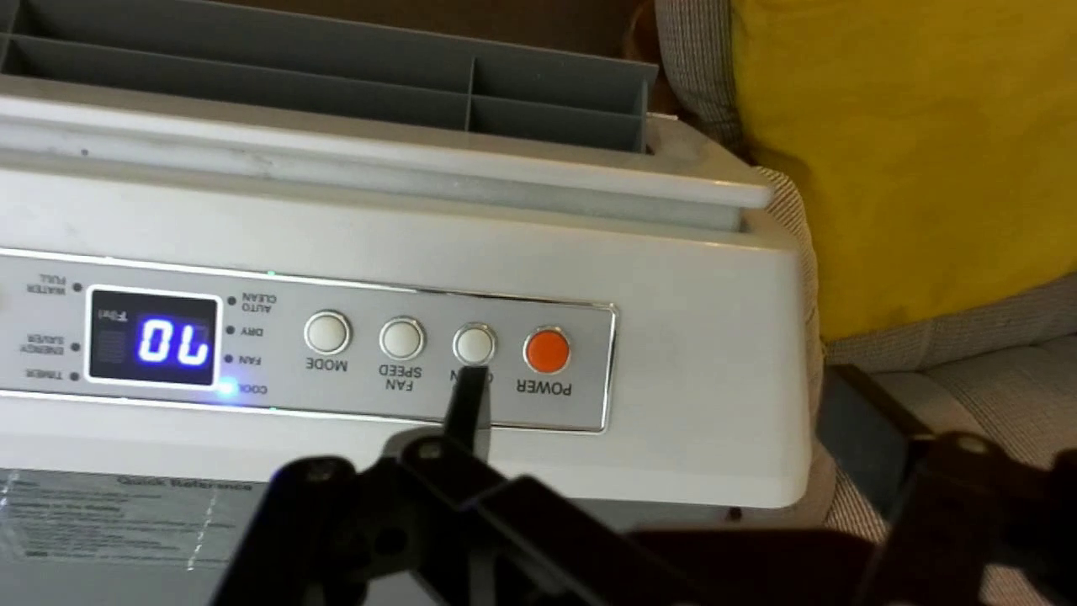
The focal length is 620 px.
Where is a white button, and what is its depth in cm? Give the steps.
Pixel: (475, 344)
Opposite edges: (452, 346), (495, 343)
Apparent size = √((495 − 452)² + (346 − 343)²) = 43 px
True size ≈ 1.6 cm
Distance from the camera = focal length × true size / apparent size = 620 × 1.6 / 43 = 23.1 cm
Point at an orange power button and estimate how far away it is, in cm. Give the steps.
Pixel: (548, 351)
Opposite edges: (524, 350), (569, 350)
Apparent size = 569 − 524 = 45 px
True size ≈ 1.6 cm
Distance from the camera = focal length × true size / apparent size = 620 × 1.6 / 45 = 22.0 cm
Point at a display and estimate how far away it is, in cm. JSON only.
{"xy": [154, 338], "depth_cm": 21.1}
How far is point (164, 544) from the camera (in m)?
0.262
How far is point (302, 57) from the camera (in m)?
0.276
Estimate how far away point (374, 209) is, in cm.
21.7
